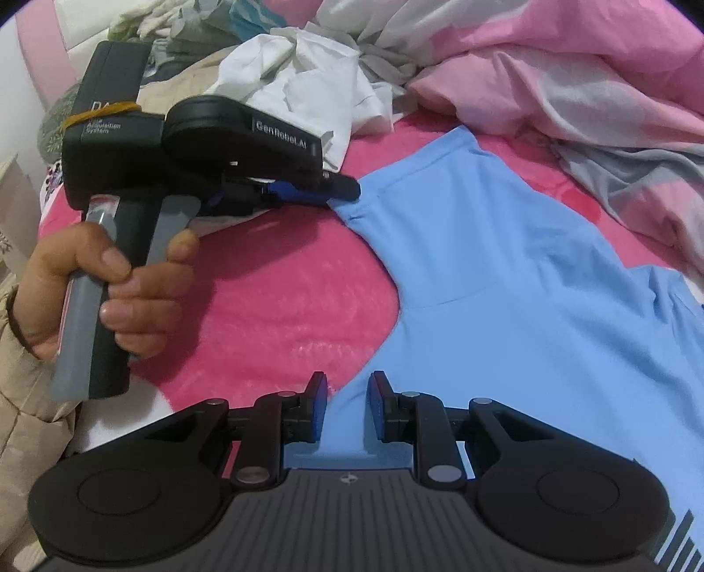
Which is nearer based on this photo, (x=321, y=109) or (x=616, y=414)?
(x=616, y=414)

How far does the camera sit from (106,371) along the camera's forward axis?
0.123m

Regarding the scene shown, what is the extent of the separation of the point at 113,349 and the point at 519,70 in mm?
380

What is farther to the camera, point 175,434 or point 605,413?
point 605,413

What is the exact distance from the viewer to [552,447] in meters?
0.059

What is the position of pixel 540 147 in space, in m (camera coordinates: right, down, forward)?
(0.201, -0.162, 0.276)

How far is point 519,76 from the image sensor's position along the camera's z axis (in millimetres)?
230

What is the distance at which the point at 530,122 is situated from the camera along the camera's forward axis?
0.893 ft

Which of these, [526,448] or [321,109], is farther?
[321,109]

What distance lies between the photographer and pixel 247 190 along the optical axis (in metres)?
0.201

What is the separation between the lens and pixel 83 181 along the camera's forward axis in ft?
0.389

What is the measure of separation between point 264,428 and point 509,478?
0.057 meters

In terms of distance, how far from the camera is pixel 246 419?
84 millimetres

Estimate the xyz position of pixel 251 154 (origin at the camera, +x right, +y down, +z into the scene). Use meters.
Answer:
(-0.048, -0.072, 0.145)

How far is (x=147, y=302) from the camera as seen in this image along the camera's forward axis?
0.451 ft

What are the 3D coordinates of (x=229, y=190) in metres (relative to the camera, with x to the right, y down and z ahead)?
(-0.073, -0.068, 0.185)

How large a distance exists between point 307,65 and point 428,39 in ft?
0.431

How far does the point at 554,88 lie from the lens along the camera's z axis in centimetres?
21.8

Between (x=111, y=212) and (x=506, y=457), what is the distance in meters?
0.186

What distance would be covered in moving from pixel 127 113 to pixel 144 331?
0.358ft

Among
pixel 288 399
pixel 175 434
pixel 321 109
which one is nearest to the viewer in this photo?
pixel 175 434

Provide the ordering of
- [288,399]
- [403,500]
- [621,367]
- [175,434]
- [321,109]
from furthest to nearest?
[321,109] → [621,367] → [288,399] → [175,434] → [403,500]

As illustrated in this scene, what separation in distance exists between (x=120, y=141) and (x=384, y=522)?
166 millimetres
